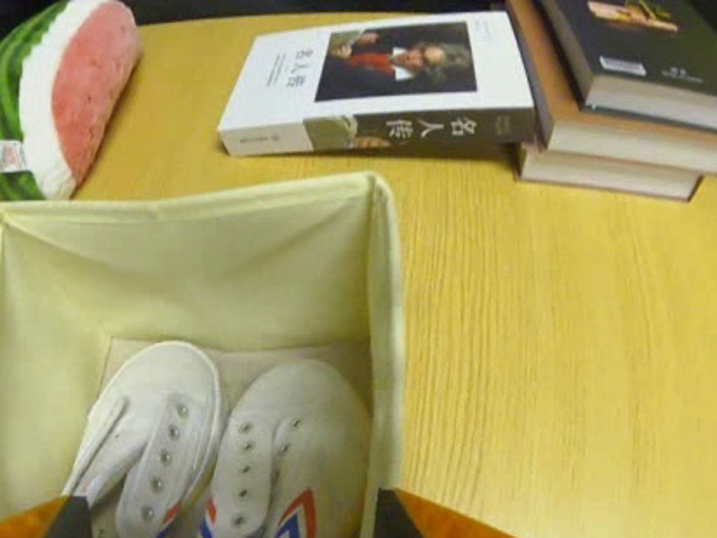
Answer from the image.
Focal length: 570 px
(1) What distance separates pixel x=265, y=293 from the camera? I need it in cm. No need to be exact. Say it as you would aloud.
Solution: Twenty-nine centimetres.
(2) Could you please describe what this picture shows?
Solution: The picture shows a pale fabric box containing a pair of white shoes on a wooden surface, with several books and a plush watermelon slice behind it.
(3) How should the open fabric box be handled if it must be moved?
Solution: It should be supported from underneath and kept level so that its contents do not spill out.
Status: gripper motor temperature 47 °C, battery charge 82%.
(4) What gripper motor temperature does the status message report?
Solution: The reported gripper motor temperature is 47 °C.
